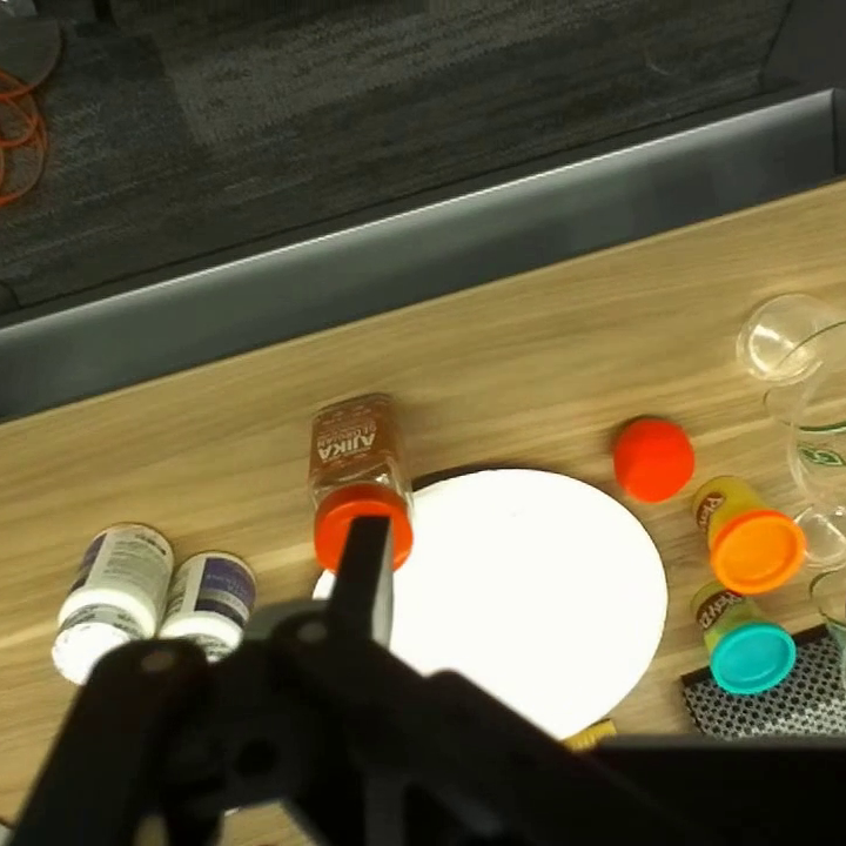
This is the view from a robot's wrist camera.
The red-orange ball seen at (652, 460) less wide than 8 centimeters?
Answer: Yes.
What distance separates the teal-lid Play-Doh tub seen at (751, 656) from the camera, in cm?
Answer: Approximately 51.2 centimeters.
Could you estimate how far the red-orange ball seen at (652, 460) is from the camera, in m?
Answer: Approximately 0.455 meters.
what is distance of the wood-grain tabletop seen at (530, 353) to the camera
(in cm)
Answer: Approximately 46.3 centimeters.
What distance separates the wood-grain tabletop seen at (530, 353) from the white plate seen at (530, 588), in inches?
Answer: Approximately 6.1 inches.
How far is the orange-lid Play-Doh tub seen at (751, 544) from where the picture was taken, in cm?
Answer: Approximately 47.4 centimeters.
